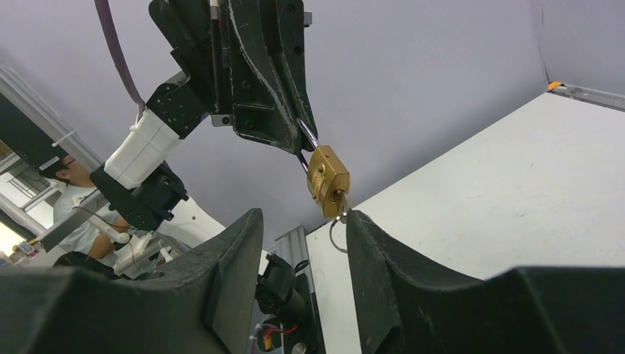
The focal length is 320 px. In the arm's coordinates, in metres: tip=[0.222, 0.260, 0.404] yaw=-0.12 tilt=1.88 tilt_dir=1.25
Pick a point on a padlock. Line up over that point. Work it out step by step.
Padlock: pixel (328, 179)
Going straight down, the gripper lands: below the image
Offset right in the image ≈ 0.015 m
Offset up in the image ≈ 0.016 m
Image right, in the arm's axes = (cos(yaw), sin(yaw)) = (cos(-0.12), sin(-0.12)) = (0.993, -0.120)
Image up, in the arm's axes = (-sin(yaw), cos(yaw)) = (0.120, 0.993)
Move = offset right * image right + offset up * image up = 0.015 * (0.993, -0.120) + 0.016 * (0.120, 0.993) = (0.017, 0.014) m
New position = tip + move = (0.222, 0.260) + (0.017, 0.014) = (0.239, 0.274) m
Length of the move = sqrt(0.017^2 + 0.014^2) = 0.022 m
Lined up before moving (within 0.02 m)? 0.022 >= 0.02, so no
